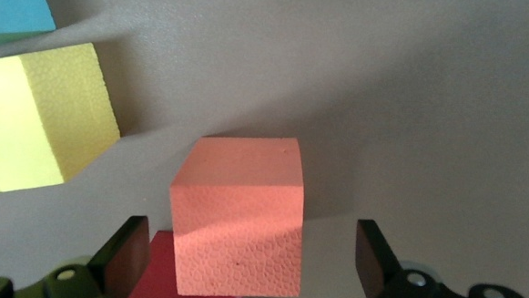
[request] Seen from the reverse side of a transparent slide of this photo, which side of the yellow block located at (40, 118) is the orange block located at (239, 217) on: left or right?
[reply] Left.
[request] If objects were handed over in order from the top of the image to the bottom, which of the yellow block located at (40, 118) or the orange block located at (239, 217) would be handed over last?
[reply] The orange block.
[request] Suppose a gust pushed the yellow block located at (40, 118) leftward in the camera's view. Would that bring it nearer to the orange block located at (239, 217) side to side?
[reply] No.
